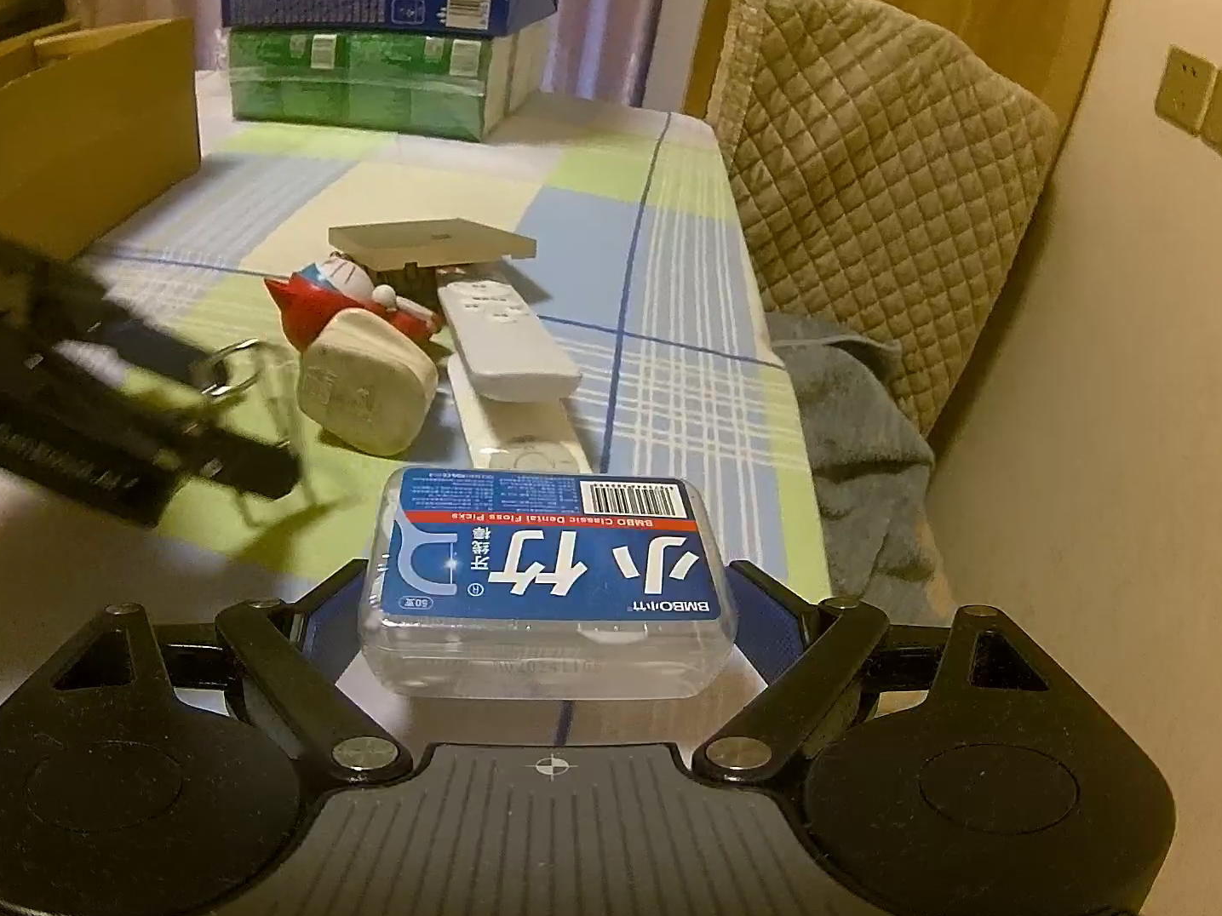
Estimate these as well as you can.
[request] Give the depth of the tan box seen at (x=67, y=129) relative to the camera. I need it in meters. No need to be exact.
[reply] 0.28
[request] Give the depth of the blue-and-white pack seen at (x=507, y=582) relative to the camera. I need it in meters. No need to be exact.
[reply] 0.12
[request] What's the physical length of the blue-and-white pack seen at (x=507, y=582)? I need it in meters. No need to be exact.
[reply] 0.07
